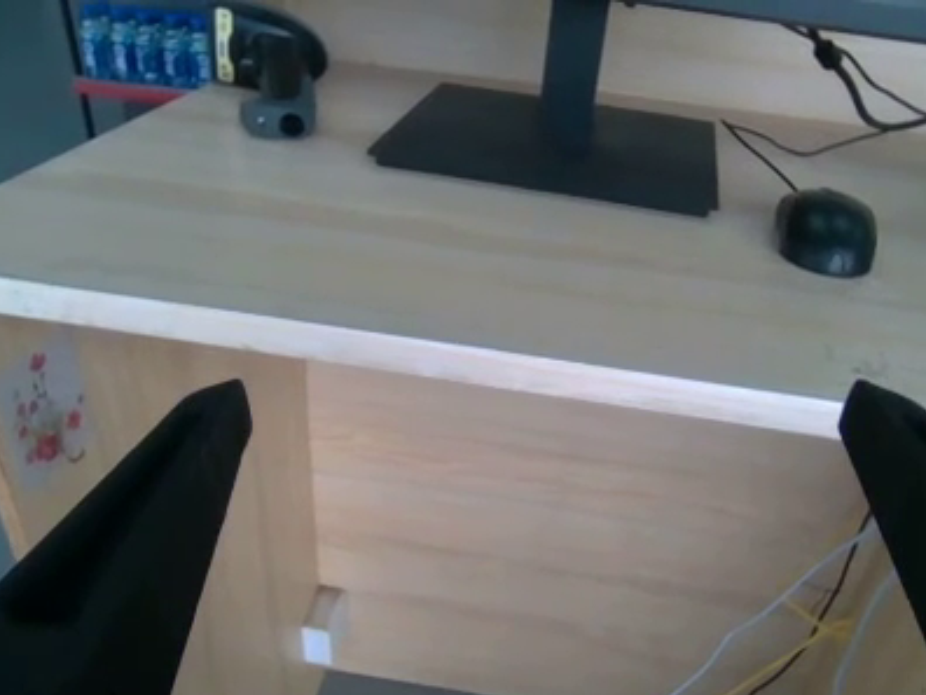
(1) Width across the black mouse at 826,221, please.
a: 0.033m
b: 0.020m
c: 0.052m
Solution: c: 0.052m
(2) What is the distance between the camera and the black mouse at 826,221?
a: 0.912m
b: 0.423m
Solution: b: 0.423m
